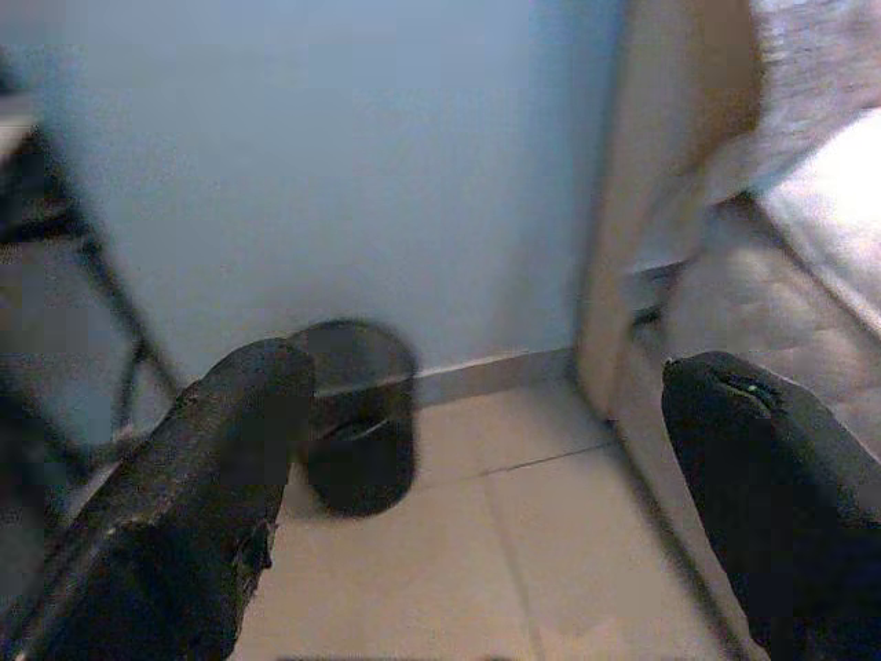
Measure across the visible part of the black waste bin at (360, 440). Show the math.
Real span: about 32.6 cm
Edge pixels: (351, 320), (366, 514)
Span in the image = sqrt((366 - 351)^2 + (514 - 320)^2) = 195 px
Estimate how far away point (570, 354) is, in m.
1.122
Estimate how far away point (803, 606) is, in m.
0.067
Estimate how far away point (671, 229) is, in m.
0.722
